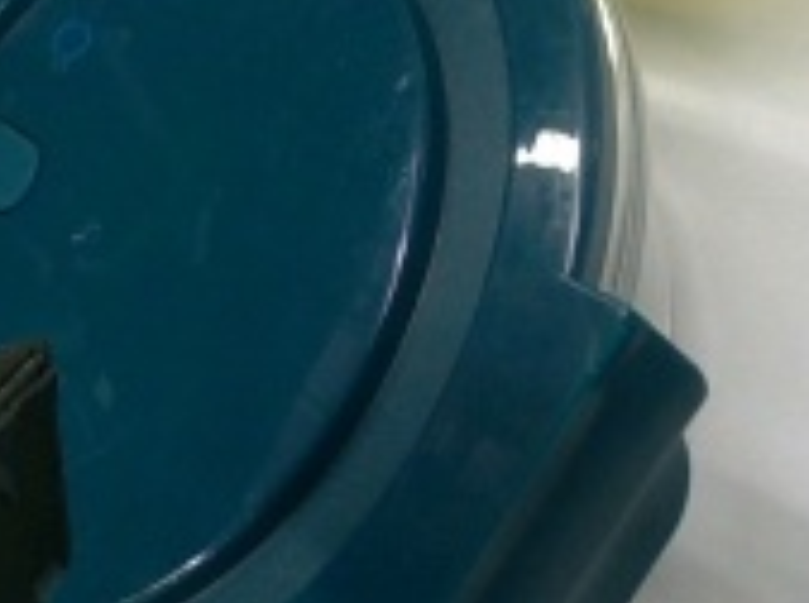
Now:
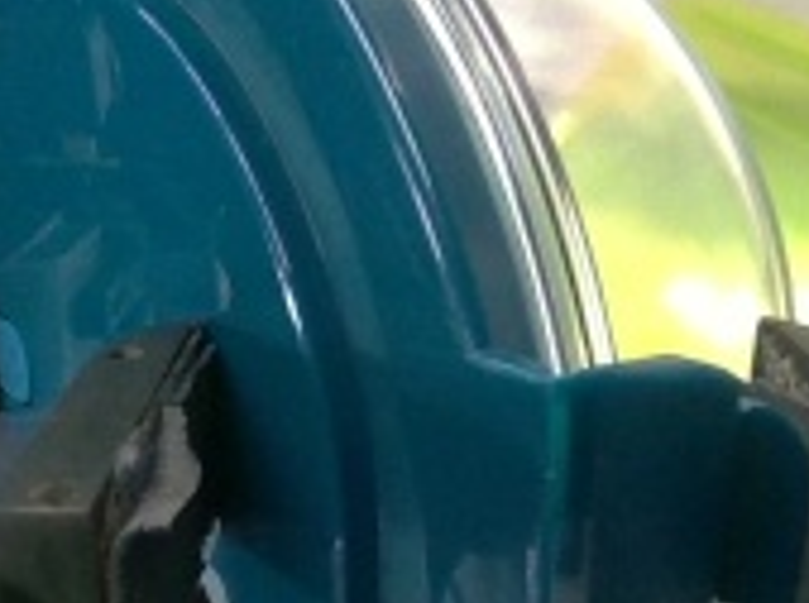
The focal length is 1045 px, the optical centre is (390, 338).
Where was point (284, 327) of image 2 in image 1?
moved
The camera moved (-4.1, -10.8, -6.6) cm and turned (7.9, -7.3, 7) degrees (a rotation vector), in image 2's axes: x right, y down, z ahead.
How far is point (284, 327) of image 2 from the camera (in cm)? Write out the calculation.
In image 1: it moved, so can't triangulate
Depth by eye ~ 8.2 cm
